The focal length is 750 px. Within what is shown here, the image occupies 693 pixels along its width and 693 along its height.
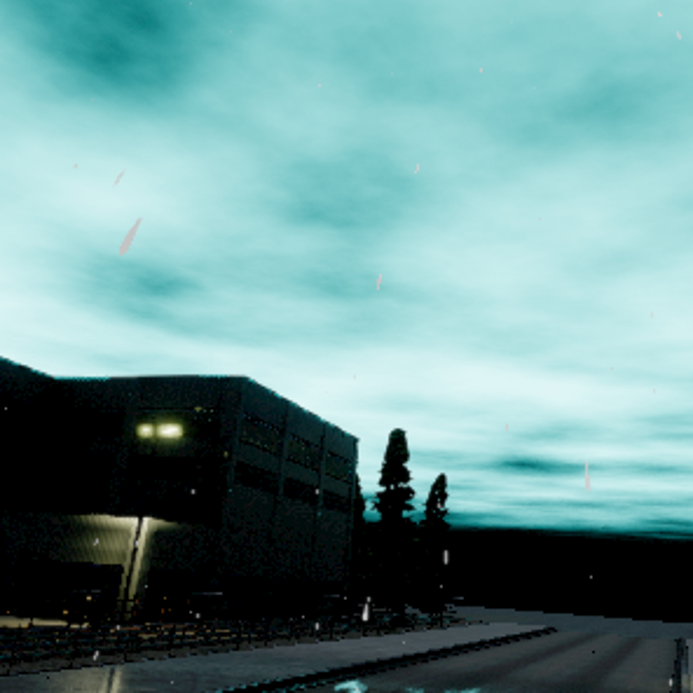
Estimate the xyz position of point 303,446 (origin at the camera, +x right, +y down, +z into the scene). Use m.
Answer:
(-3.42, 7.40, 65.29)

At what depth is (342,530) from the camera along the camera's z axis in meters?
73.3

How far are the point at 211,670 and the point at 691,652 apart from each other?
40.1 meters

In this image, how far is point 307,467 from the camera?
2594 inches

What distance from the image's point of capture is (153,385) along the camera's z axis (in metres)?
57.3

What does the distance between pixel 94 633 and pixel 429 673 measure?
45.8 feet

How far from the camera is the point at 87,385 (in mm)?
59375

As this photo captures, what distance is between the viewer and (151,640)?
34485 millimetres

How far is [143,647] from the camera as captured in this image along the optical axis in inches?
1209

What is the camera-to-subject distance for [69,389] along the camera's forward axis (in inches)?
2357

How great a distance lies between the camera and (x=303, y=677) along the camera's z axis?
2680 centimetres

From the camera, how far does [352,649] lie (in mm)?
37943

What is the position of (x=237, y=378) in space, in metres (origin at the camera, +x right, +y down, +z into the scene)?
(-7.54, 1.59, 54.74)

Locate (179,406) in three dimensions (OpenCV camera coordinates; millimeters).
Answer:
(-11801, 3548, 56032)
